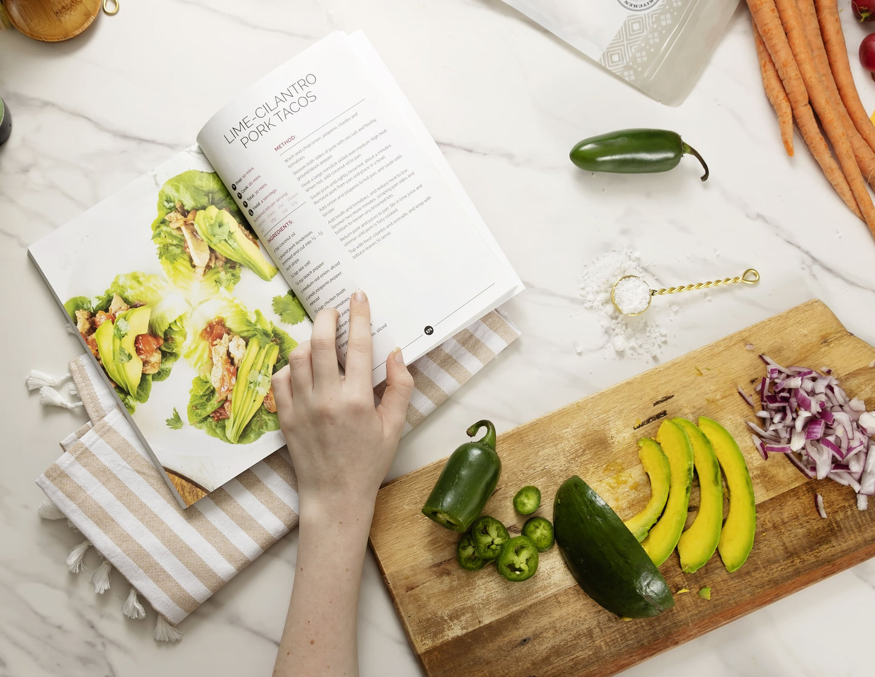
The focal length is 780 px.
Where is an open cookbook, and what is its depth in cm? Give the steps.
Pixel: (270, 256)
Opposite edges: (106, 375), (432, 141)
Size in the image = sqrt((432 - 106)**2 + (375 - 141)**2) = 401 px
Real size ~ 33.1 cm
Depth = focal length * real size / size in the image = 780 * 33.1 / 401 = 64.4 cm
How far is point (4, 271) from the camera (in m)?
0.663
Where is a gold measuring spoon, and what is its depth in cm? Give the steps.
Pixel: (644, 294)
Opposite edges: (611, 297), (758, 276)
Size in the image = sqrt((758 - 611)**2 + (297 - 276)**2) = 148 px
Real size ~ 13.1 cm
Depth = focal length * real size / size in the image = 780 * 13.1 / 148 = 69.0 cm
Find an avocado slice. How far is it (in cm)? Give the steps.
Pixel: (709, 504)
Opposite edges: (698, 569), (702, 432)
Size in the image = sqrt((702 - 698)**2 + (569 - 432)**2) = 137 px
Real size ~ 11.5 cm
Depth = focal length * real size / size in the image = 780 * 11.5 / 137 = 65.5 cm
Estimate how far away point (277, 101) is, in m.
0.625
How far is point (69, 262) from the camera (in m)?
0.648
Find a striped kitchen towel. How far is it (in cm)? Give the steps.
Pixel: (226, 513)
Opposite edges: (68, 559), (516, 335)
Size in the image = sqrt((516 - 68)**2 + (559 - 335)**2) = 501 px
Real size ~ 41.9 cm
Depth = focal length * real size / size in the image = 780 * 41.9 / 501 = 65.2 cm
